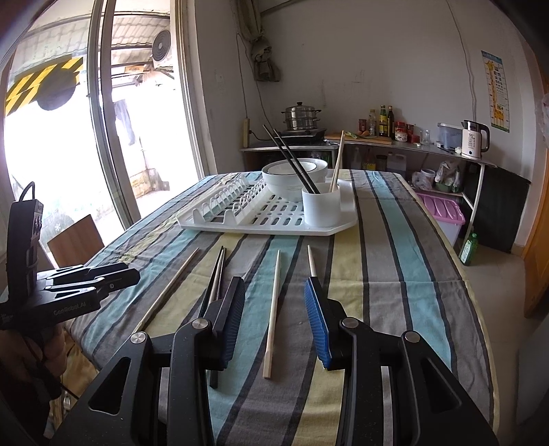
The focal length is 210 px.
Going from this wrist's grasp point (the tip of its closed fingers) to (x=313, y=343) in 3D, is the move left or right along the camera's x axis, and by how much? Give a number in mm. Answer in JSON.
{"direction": "right", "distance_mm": 40}

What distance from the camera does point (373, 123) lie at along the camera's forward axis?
1.35 metres

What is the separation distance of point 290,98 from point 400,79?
96.5 centimetres

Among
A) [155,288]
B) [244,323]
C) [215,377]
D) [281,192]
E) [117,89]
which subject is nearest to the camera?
[215,377]

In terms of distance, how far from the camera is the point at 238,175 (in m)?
0.77

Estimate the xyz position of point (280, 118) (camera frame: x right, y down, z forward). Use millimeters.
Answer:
(72, -1002, 1717)

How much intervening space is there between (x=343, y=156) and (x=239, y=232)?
1190 millimetres

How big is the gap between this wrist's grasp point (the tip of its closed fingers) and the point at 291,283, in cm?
14.3

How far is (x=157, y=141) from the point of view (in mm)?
2665

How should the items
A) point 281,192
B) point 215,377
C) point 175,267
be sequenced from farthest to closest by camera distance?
point 281,192, point 175,267, point 215,377

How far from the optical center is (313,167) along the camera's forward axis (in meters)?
0.48

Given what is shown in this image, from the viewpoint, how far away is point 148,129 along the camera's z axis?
2.47 meters

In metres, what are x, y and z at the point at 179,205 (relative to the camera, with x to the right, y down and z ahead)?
(-0.274, -0.073, 0.580)

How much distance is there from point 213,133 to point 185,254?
1183mm

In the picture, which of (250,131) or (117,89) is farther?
(117,89)

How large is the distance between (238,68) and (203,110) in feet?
1.71

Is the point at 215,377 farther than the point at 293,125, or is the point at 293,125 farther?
the point at 293,125

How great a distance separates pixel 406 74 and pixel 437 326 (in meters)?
1.76

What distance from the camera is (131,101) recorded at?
2027 mm

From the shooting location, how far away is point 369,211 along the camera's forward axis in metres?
0.41

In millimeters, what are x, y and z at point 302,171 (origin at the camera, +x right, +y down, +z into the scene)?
(56, -111, 385)

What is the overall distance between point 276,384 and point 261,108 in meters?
1.88

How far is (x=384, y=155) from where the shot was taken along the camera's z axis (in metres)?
1.39

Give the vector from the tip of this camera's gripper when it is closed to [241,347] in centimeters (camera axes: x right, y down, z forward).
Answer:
(-3.4, 8.4, 6.4)

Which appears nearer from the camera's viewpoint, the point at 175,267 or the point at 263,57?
the point at 175,267

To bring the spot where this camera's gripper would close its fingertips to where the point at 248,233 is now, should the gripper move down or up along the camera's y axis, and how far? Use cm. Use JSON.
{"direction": "up", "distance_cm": 3.2}

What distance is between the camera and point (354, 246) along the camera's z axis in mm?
317
